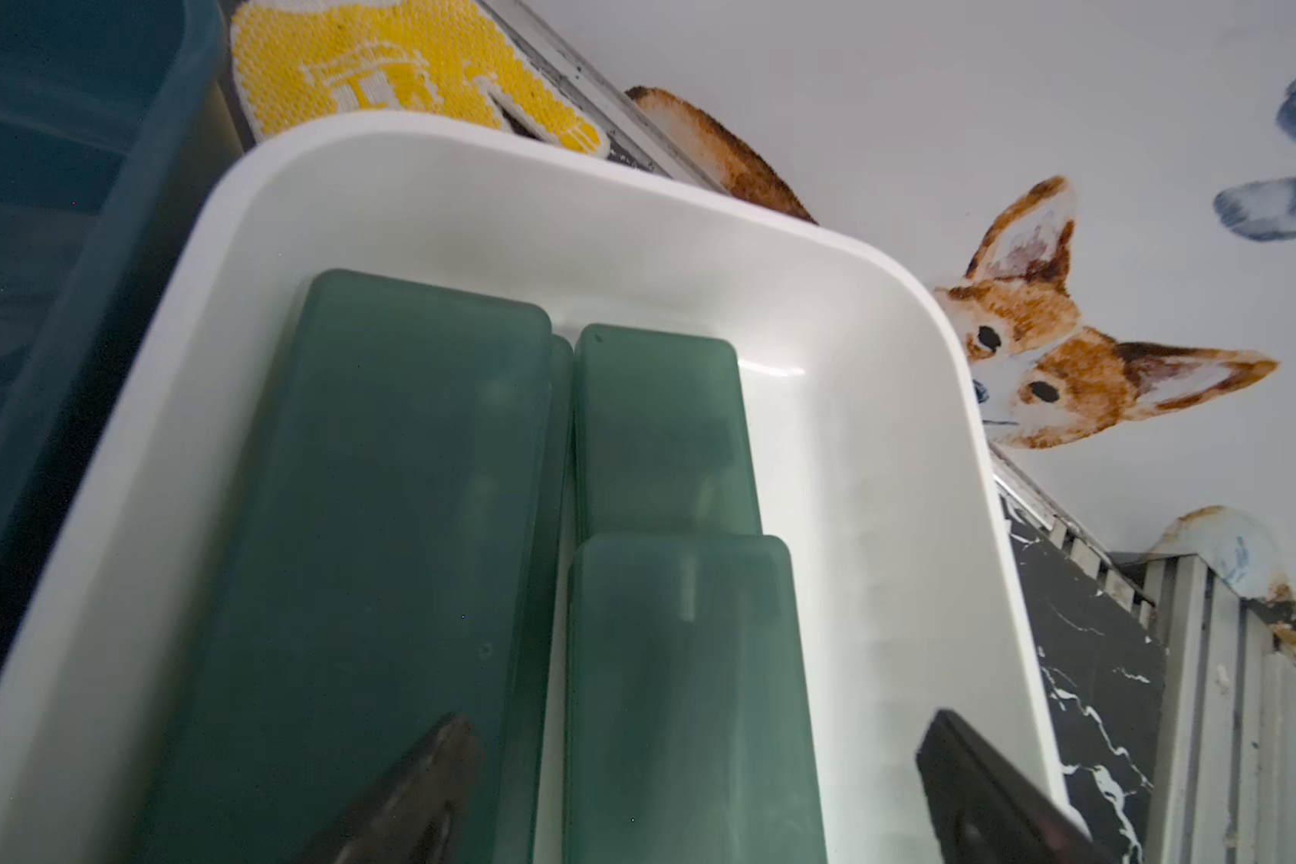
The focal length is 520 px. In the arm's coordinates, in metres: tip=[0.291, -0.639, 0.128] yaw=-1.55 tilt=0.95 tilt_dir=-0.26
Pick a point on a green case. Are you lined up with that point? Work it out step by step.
Green case: pixel (692, 768)
Where the gripper would land if it went straight down: (643, 727)
Error right in the image ≈ 0.014 m
Error up in the image ≈ -0.008 m
Image right, in the arm's axes = (cos(yaw), sin(yaw)) = (cos(-1.55), sin(-1.55)) = (0.021, -1.000)
Image up, in the arm's axes = (-sin(yaw), cos(yaw)) = (1.000, 0.021)
Move = error right * image right + error up * image up = 0.014 * (0.021, -1.000) + (-0.008) * (1.000, 0.021) = (-0.008, -0.014) m
Goal = tip + move = (0.291, -0.639) + (-0.008, -0.014) = (0.283, -0.653) m
Length of the move = sqrt((-0.008)^2 + (-0.014)^2) = 0.016 m
Lined up (within 0.02 m)? 0.016 < 0.02, so yes
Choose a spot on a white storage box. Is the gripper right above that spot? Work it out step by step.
White storage box: pixel (431, 199)
Where the gripper would land if it went straight down: (643, 727)
Error right in the image ≈ -0.074 m
Error up in the image ≈ 0.138 m
Image right, in the arm's axes = (cos(yaw), sin(yaw)) = (cos(-1.55), sin(-1.55)) = (0.021, -1.000)
Image up, in the arm's axes = (-sin(yaw), cos(yaw)) = (1.000, 0.021)
Move = error right * image right + error up * image up = -0.074 * (0.021, -1.000) + 0.138 * (1.000, 0.021) = (0.136, 0.077) m
Goal = tip + move = (0.291, -0.639) + (0.136, 0.077) = (0.427, -0.562) m
Length of the move = sqrt(0.136^2 + 0.077^2) = 0.156 m
Lined up (within 0.02 m)? 0.156 >= 0.02, so no
